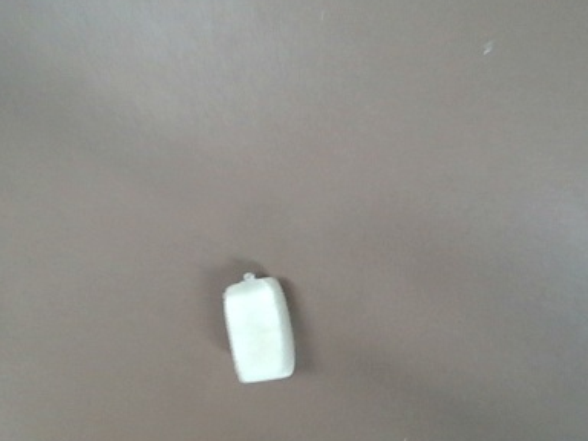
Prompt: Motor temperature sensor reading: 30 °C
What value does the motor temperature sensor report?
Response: The motor temperature sensor reports 30 °C.

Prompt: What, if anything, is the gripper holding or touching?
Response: Nothing that can be seen.

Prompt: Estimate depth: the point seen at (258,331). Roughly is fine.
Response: 36 cm

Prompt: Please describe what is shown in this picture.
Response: A small, white, roughly rectangular object with rounded edges lies on a plain brownish-grey surface.

